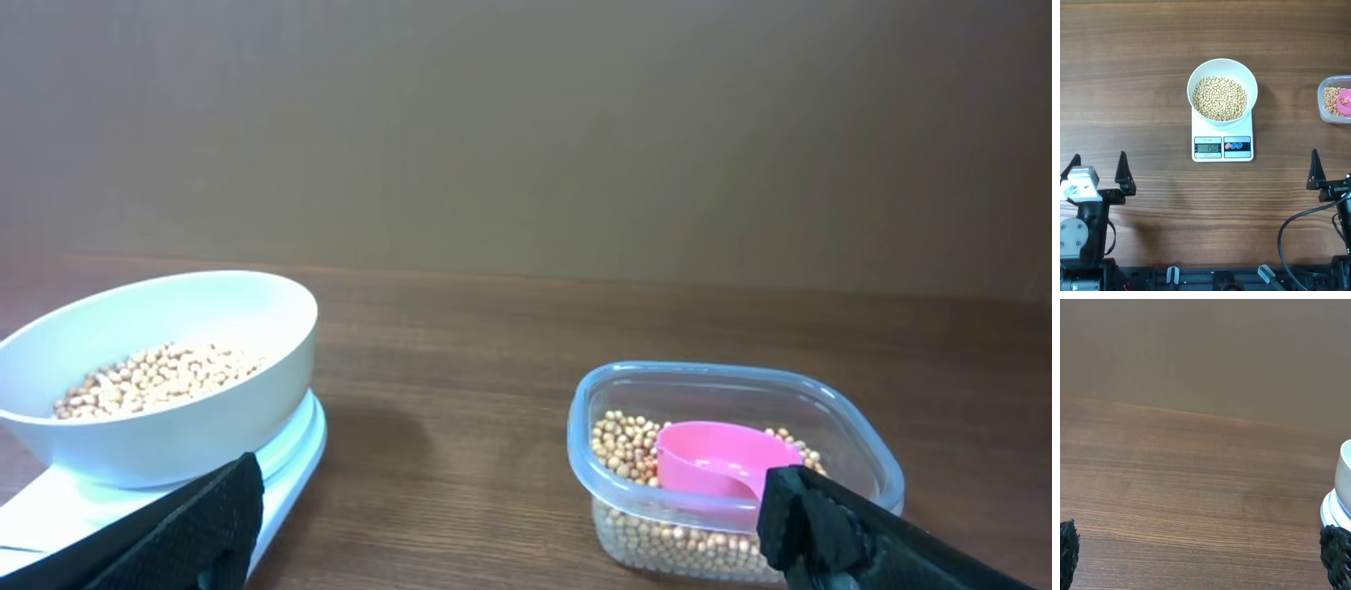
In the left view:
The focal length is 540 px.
[request] I want to know how far the bowl at (164,376) is from the camera. Answer in cm.
[reply] I'd say 34.3cm.
[request] how far away is the point at (100,341) from the camera in this shot
Answer in cm.
[reply] Depth: 34.3cm.
[request] How far back from the lens is the point at (607,254), in cm?
[reply] Depth: 61.8cm.
[request] If I'm looking through this camera, how far away is the point at (391,167), in cm?
[reply] About 59.9cm.
[request] Identify the one closer to the camera: the point at (828,411) or the point at (97,43).
[reply] The point at (828,411) sits closer.
[request] If I'm looking through this camera, how far away is the point at (916,322), in cm?
[reply] 54.7cm.
[request] Compute the depth of the point at (674,397) in camera coordinates. Answer in cm.
[reply] I'd say 33.5cm.
